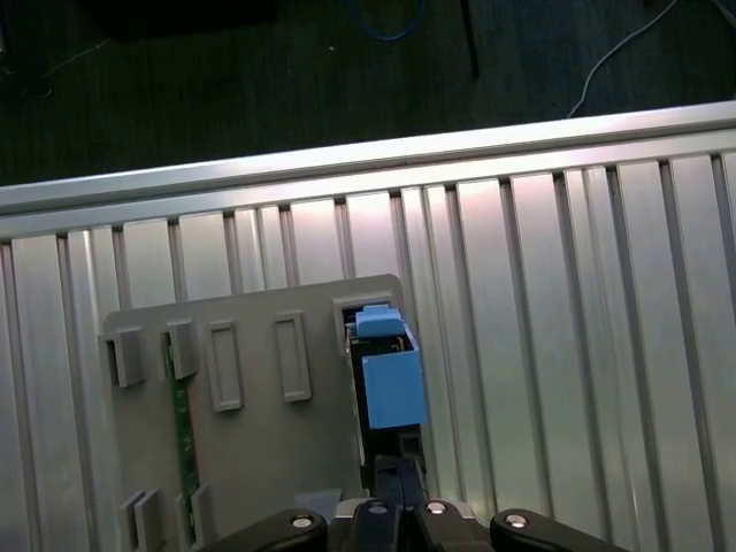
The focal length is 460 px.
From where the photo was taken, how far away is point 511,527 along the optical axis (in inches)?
3.79

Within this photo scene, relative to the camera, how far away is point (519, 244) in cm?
32.7

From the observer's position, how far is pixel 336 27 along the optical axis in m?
1.15

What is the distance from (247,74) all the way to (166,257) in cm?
97.7

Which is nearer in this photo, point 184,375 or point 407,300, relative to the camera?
point 184,375

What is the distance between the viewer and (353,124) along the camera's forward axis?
114.4cm

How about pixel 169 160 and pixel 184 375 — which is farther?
pixel 169 160

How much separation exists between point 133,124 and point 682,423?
1.25 meters

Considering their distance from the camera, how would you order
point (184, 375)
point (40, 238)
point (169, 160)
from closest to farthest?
point (184, 375) < point (40, 238) < point (169, 160)

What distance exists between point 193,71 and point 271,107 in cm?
21.7

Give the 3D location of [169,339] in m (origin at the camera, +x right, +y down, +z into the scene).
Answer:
(-0.127, 0.037, 0.290)

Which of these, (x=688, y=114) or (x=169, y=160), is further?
(x=169, y=160)

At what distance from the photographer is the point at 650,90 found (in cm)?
118.6

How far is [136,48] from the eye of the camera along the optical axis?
1.13 m

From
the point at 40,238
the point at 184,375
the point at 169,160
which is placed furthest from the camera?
the point at 169,160

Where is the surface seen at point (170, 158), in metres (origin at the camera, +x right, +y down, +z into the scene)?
(-0.494, -0.309, 1.130)

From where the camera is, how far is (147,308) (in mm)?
310

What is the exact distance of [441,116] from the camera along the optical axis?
115.5 centimetres

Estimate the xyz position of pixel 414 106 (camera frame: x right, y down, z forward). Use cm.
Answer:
(11.7, -44.6, 115.2)

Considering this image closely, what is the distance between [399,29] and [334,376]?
1.11 meters

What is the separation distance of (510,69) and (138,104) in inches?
37.41

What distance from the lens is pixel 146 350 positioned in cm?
30.7

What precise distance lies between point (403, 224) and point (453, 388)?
0.398 ft
